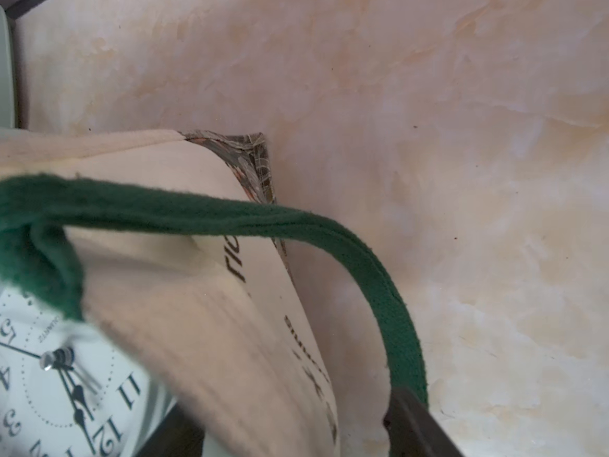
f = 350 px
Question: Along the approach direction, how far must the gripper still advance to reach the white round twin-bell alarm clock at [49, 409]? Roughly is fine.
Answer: About 0.03 meters along the axis.

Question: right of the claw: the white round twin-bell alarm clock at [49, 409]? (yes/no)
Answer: no

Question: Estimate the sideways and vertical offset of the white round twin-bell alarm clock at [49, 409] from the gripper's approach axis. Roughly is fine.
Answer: The gripper should go 0.10 meters left and 0.04 meters down.

